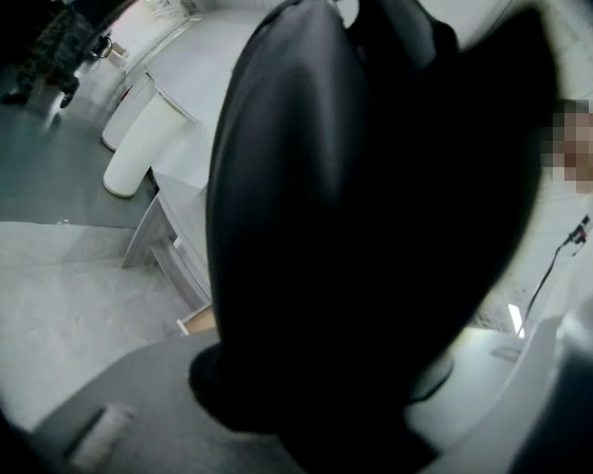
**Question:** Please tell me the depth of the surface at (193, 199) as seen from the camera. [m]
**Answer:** around 0.985 meters

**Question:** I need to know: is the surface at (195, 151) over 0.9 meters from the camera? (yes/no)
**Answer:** yes

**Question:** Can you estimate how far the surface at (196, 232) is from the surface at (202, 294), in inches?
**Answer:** around 19.8 inches

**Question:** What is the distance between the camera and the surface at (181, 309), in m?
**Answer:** around 0.910 meters

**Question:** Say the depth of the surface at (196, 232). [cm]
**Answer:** around 78.6 centimeters

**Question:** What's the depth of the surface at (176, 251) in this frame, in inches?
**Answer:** around 41.8 inches

